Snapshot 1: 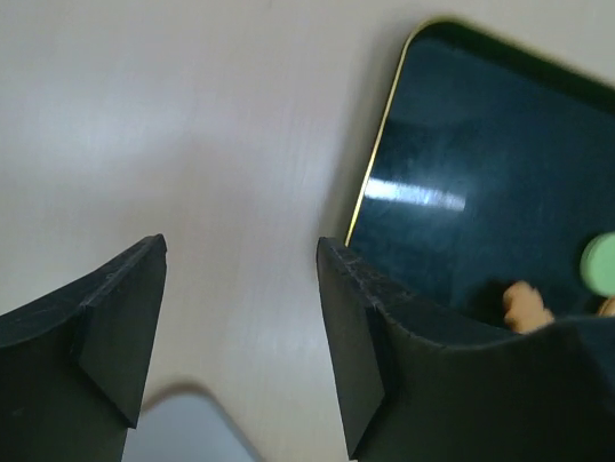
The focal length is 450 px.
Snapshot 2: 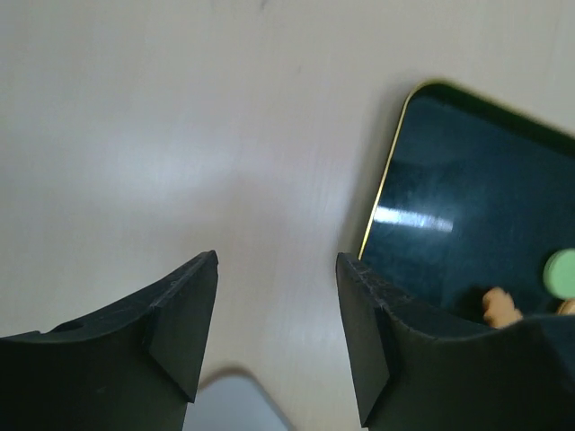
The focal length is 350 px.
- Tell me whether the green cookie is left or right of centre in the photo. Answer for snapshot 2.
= right
